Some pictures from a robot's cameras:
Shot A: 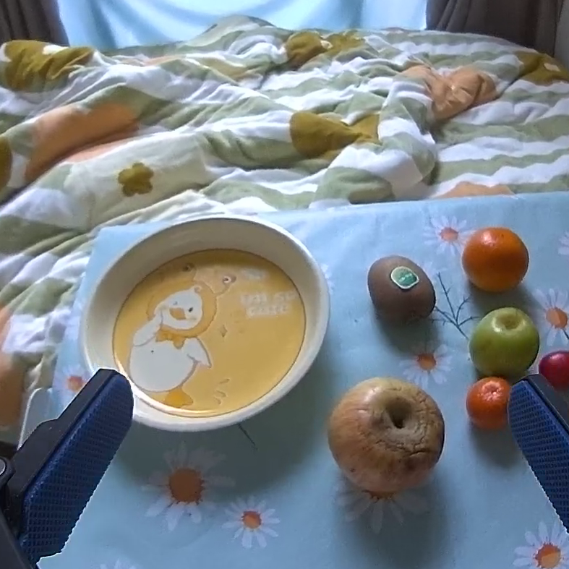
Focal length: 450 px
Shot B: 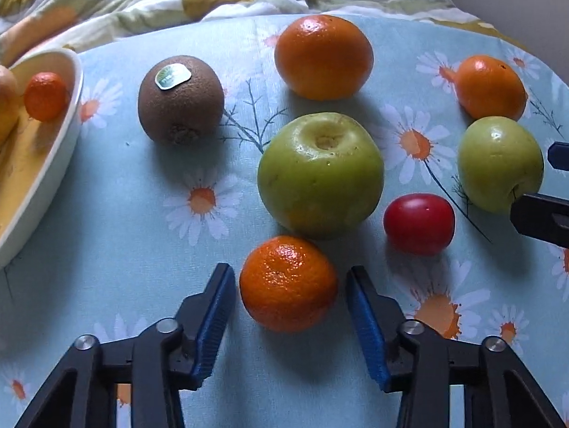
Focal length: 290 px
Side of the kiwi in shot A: right.
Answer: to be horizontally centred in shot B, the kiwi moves right.
